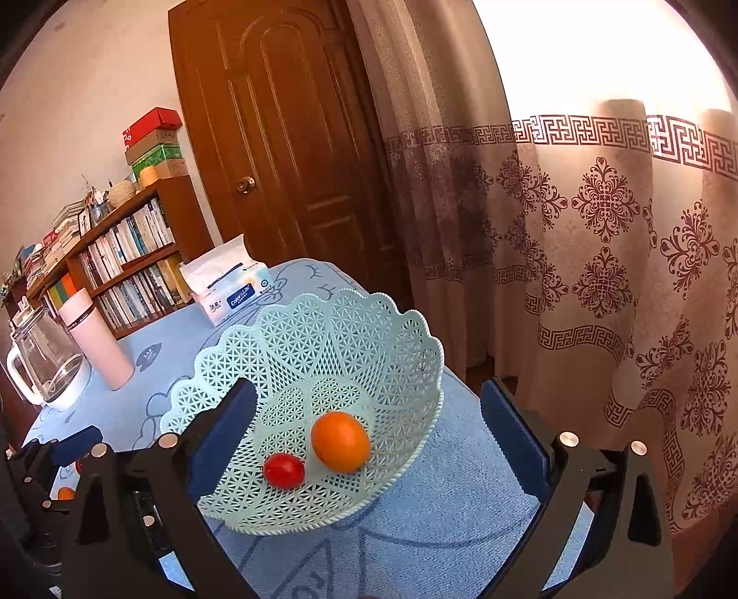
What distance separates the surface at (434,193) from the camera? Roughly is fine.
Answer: 72 cm
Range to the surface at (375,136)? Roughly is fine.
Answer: 102 cm
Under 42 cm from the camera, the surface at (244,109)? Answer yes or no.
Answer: no
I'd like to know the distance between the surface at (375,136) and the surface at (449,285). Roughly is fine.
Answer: 69 cm
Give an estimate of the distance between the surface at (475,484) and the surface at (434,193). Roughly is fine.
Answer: 73 cm
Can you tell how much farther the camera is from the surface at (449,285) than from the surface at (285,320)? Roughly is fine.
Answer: 57 cm
